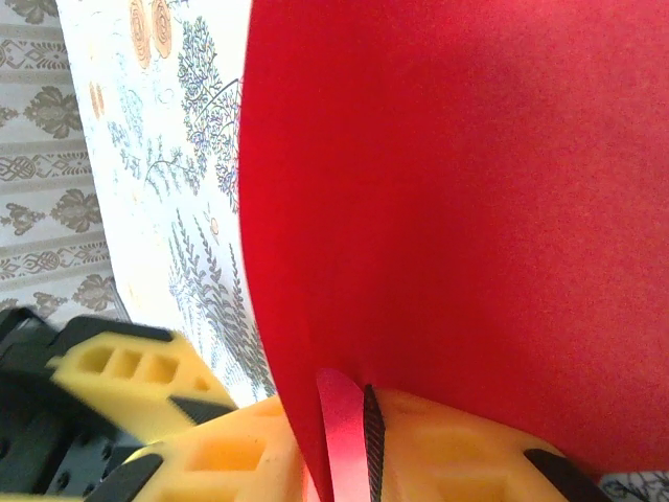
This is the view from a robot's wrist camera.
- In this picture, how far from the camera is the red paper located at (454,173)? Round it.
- About 7 centimetres.
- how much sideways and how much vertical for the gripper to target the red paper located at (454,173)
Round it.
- The move is 2 centimetres to the right and 5 centimetres up.
